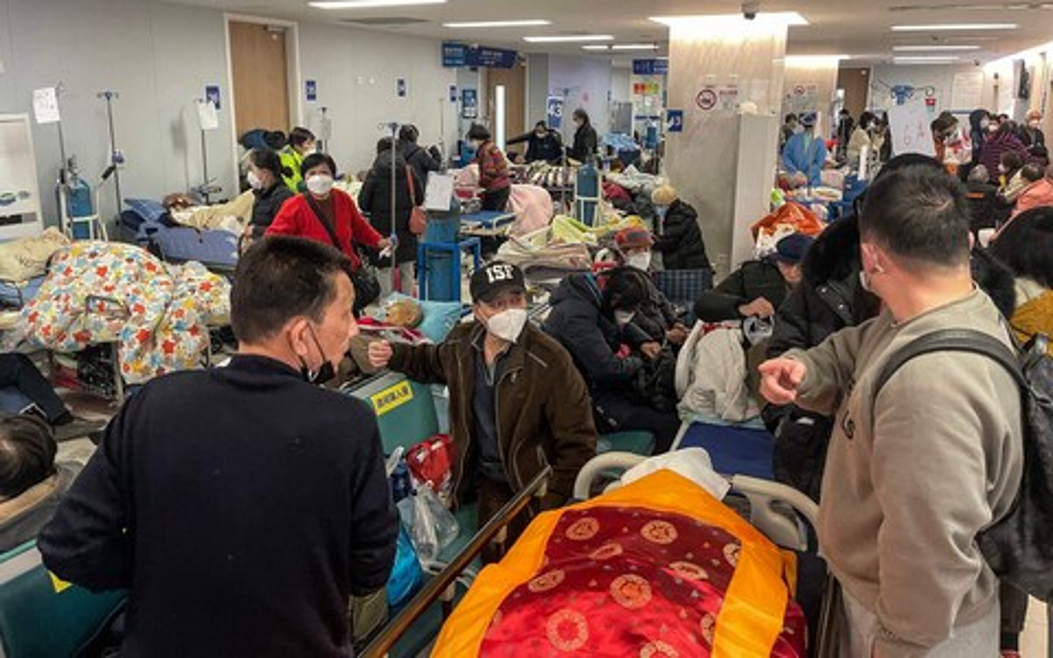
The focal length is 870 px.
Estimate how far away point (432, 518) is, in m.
3.009
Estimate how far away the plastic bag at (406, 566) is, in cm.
262.2
